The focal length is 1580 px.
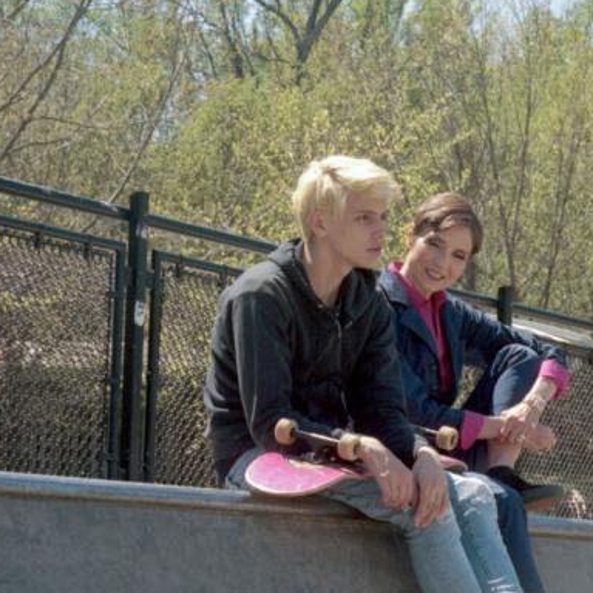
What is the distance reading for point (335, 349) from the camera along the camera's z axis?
4.76 m

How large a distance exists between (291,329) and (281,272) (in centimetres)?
17

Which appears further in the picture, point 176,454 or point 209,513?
point 176,454

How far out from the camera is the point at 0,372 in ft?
20.6

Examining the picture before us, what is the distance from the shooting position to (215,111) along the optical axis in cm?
3163

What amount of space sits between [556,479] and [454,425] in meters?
3.38

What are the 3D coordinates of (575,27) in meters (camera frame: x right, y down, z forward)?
(5.98, -5.76, 34.07)

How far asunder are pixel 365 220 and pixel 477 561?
1.05 meters

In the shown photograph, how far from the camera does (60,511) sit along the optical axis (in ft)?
12.7

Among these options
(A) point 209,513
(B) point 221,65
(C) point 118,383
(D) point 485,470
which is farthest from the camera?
(B) point 221,65

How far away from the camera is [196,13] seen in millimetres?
26967

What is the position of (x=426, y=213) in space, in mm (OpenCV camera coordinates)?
(453, -285, 5484)

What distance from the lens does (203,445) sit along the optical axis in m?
6.86

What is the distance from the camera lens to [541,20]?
29.8 meters

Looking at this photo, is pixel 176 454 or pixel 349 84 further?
pixel 349 84

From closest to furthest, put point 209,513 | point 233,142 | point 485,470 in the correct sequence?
point 209,513
point 485,470
point 233,142

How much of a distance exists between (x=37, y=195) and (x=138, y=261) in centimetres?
62

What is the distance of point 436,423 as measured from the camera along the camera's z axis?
5.43 metres

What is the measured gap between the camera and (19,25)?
79.1ft

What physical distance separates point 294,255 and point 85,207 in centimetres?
155

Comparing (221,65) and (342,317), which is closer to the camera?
(342,317)

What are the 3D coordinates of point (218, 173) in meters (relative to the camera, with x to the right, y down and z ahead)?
(-1.41, -2.22, 29.25)

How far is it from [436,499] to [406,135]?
2103cm
